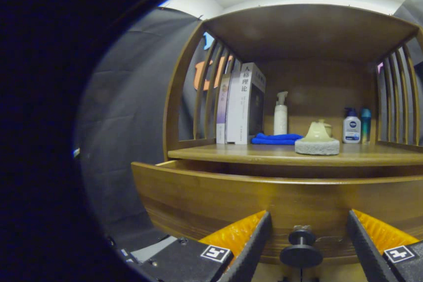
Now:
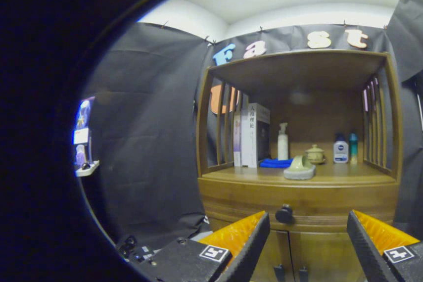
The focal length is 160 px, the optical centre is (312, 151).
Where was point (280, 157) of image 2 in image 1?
[277, 132]
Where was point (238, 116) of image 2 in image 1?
[227, 78]
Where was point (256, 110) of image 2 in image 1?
[251, 71]
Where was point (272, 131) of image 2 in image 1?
[267, 102]
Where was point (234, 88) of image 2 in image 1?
[226, 49]
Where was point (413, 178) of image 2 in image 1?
hidden
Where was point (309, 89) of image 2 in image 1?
[317, 56]
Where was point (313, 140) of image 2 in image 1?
[317, 114]
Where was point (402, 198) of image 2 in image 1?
hidden
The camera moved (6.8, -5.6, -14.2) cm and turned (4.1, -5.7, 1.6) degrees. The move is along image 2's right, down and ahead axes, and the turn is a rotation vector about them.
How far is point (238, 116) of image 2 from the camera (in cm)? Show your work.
Same point in image 1: (227, 78)
Lens distortion: too large to triangulate
Depth ≈ 56.1 cm
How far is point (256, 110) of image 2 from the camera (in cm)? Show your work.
Same point in image 1: (251, 71)
Lens distortion: too large to triangulate
Depth ≈ 55.1 cm
